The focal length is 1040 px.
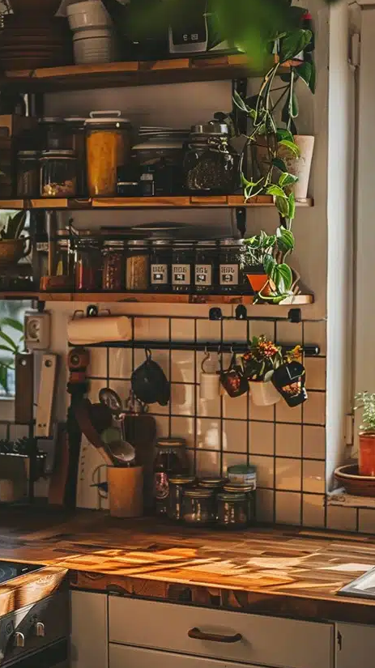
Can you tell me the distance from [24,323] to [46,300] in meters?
0.23

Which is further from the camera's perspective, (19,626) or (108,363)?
(108,363)

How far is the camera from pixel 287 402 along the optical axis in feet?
8.90

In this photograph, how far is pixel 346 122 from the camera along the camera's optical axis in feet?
9.24

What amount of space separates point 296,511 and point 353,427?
11.1 inches

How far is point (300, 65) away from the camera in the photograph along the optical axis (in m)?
2.60

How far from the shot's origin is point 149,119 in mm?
2893

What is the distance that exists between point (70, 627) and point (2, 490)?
0.73 metres

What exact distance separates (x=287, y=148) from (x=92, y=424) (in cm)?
94

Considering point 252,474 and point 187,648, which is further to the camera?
point 252,474

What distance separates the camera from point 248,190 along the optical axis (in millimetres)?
2566

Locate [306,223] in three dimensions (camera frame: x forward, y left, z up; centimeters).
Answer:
(273, -31, 29)

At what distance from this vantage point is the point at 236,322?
2.82 m

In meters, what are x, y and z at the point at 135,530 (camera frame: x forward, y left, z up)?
(2.73, 0.13, -0.51)

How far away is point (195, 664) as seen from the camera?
88.6 inches

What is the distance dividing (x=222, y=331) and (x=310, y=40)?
80 centimetres

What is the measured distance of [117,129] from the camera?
108 inches

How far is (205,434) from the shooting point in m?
2.87

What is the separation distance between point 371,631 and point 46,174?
57.1 inches

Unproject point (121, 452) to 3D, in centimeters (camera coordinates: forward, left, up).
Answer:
(287, 18, -33)
